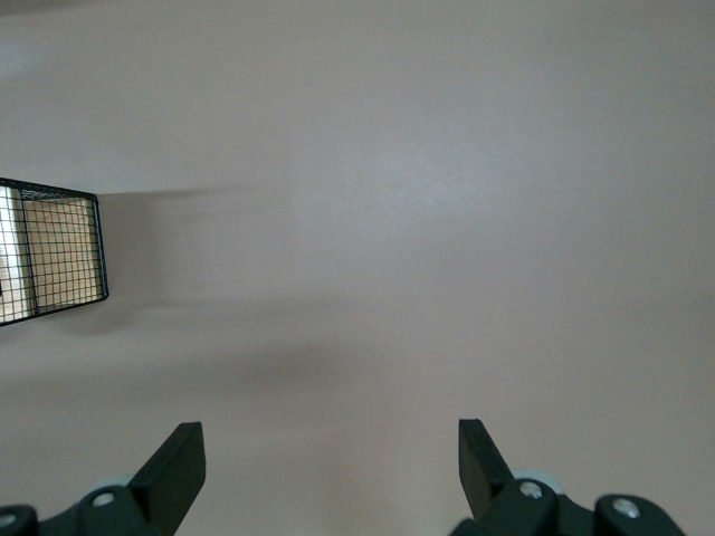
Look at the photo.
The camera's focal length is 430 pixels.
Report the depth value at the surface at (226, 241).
About 644 mm.
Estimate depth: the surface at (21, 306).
About 487 mm.
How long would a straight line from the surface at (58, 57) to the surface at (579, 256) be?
About 818 mm.
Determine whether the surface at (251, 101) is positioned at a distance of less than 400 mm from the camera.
No.
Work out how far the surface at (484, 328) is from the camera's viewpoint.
About 657 mm.
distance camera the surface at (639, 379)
About 664 mm.
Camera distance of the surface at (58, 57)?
About 620 mm.
